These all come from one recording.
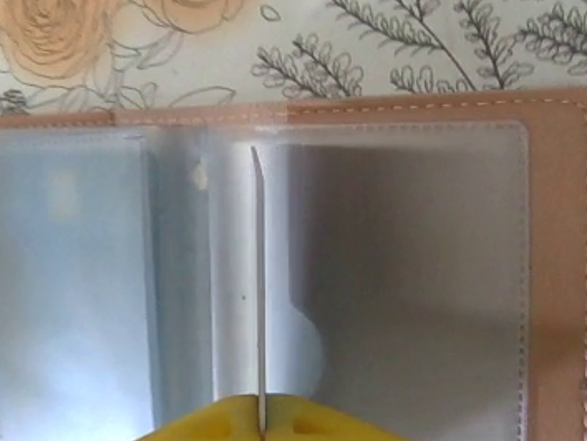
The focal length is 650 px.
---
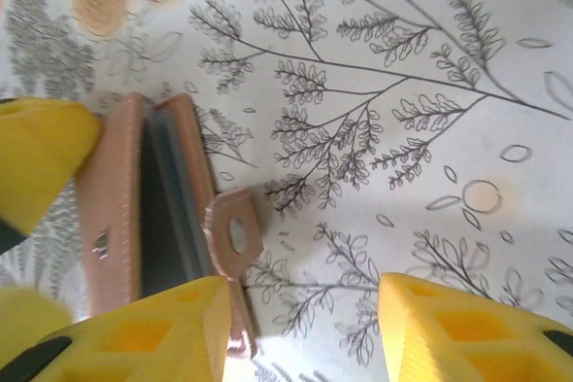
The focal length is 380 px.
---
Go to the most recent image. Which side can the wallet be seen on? Left
